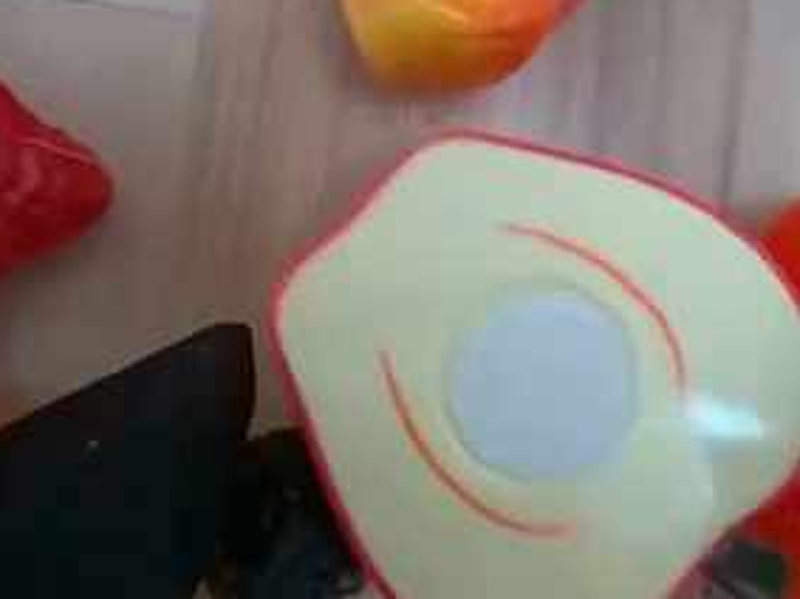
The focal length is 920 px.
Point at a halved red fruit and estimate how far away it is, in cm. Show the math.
Location: (544, 399)
Edge pixels: (359, 557), (707, 209)
Size in the image = sqrt((707 - 359)^2 + (557 - 209)^2) = 492 px
True size ≈ 5.2 cm
Distance from the camera = focal length * true size / size in the image = 920 * 5.2 / 492 = 9.7 cm
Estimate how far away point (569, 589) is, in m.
0.095
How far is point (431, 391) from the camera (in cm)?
9.4
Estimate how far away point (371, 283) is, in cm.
9.5
